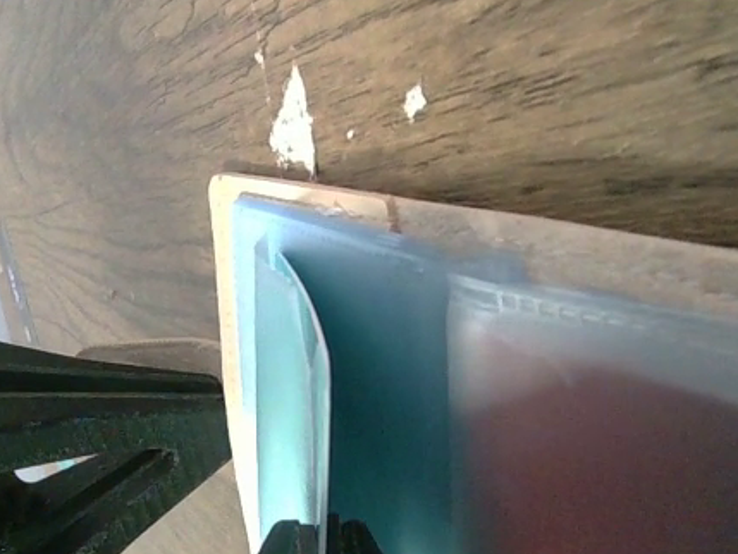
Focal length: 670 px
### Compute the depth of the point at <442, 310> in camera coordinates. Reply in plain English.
I'd estimate 9 cm.

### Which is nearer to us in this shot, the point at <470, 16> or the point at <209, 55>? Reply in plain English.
Going with the point at <470, 16>.

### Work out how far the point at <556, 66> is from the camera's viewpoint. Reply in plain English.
About 7 cm from the camera.

